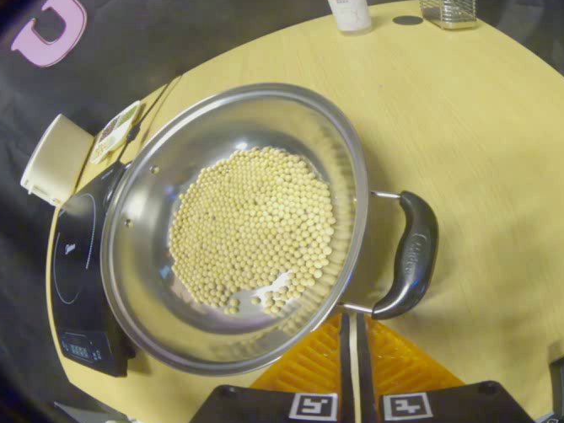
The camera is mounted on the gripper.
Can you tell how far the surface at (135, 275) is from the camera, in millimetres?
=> 266 mm
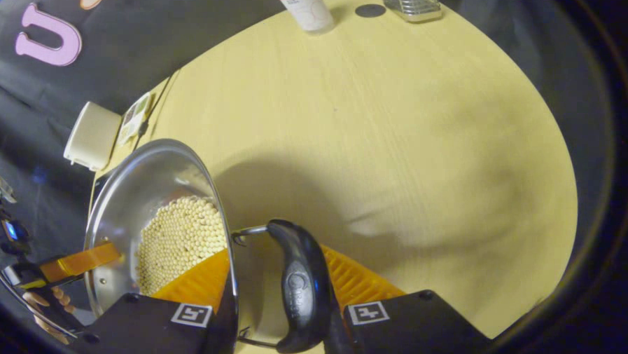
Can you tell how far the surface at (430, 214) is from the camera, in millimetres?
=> 180 mm
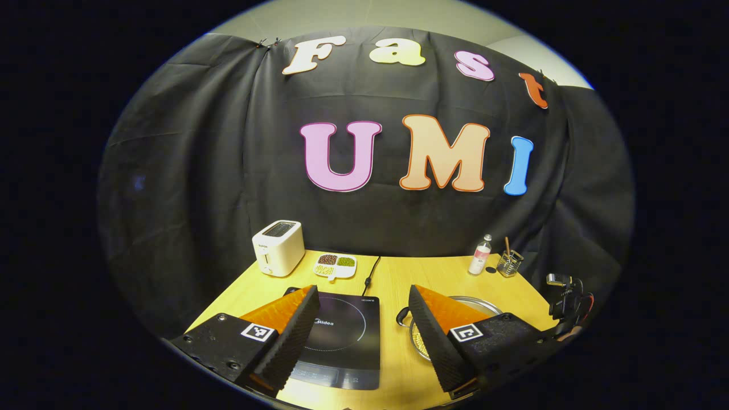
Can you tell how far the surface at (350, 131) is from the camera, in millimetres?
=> 577 mm
